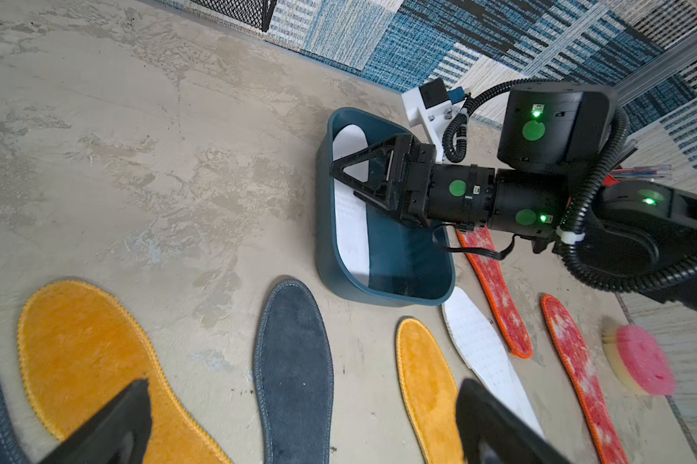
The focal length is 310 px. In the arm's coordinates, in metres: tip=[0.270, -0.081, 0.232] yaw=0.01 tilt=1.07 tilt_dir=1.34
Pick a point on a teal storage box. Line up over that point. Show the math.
Teal storage box: at (411, 267)
Spot straight below the gripper: (204, 410)
Error right in the image ~ 0.241 m
Error up in the image ~ 0.156 m
Image right, in the arm's axes = (cos(yaw), sin(yaw)) = (cos(0.01), sin(0.01)) = (1.000, 0.010)
Image up, in the arm's axes = (-sin(yaw), cos(yaw)) = (-0.010, 1.000)
Move = error right * image right + error up * image up = 0.241 * (1.000, 0.010) + 0.156 * (-0.010, 1.000) = (0.239, 0.158) m
Goal = tip + move = (0.270, -0.081) + (0.239, 0.158) = (0.509, 0.077) m
Length of the move = sqrt(0.239**2 + 0.158**2) = 0.287 m
Lined up to begin with (within 0.02 m)? 0.287 >= 0.02, so no
